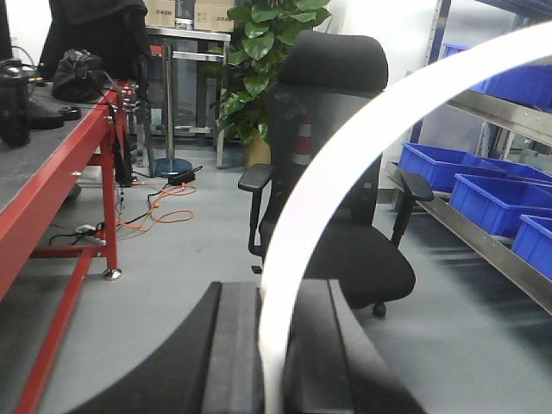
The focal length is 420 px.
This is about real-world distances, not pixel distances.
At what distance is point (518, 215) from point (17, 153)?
1.823 metres

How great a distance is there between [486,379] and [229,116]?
2.127 m

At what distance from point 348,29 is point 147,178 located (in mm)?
1624

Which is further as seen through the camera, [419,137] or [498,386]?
[419,137]

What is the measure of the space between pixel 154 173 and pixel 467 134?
2079mm

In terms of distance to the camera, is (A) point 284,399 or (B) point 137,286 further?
(B) point 137,286

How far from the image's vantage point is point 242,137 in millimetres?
3025

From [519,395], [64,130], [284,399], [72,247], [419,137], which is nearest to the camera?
[284,399]

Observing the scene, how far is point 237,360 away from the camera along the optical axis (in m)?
0.080

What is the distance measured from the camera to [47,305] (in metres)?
1.707

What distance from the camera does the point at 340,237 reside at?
5.205 feet

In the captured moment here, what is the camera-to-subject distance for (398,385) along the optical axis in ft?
0.239

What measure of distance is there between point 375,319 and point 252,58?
1.862 metres

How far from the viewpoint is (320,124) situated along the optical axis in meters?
1.632

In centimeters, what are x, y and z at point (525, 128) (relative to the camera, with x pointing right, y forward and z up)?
(97.2, 162.8, 22.1)

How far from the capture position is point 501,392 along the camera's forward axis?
1515 millimetres

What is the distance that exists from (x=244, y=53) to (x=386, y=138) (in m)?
2.934

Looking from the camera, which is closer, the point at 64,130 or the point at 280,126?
the point at 64,130

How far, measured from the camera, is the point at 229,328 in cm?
8.8

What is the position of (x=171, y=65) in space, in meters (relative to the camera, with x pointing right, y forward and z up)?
(-0.633, 2.792, 0.789)

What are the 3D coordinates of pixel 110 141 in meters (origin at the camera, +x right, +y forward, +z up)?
(-0.625, 1.699, 0.178)

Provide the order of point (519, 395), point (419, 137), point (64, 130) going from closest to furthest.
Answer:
point (64, 130)
point (519, 395)
point (419, 137)

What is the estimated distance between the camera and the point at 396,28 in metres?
2.409
